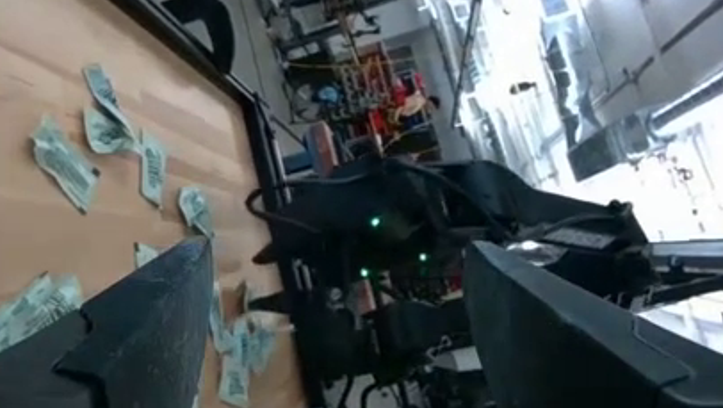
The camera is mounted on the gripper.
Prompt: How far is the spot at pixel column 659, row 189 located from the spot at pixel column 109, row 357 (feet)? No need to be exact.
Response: 14 ft

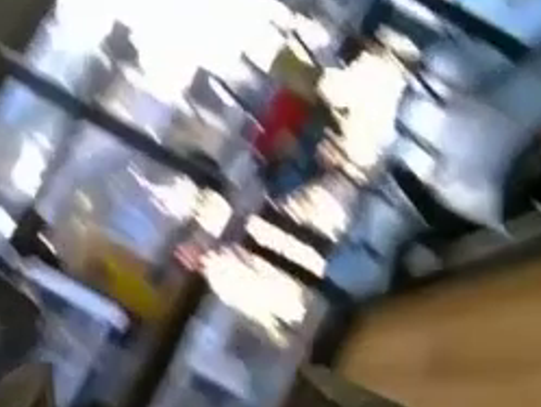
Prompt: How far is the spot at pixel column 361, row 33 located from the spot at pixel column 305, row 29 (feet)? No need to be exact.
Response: 2 ft

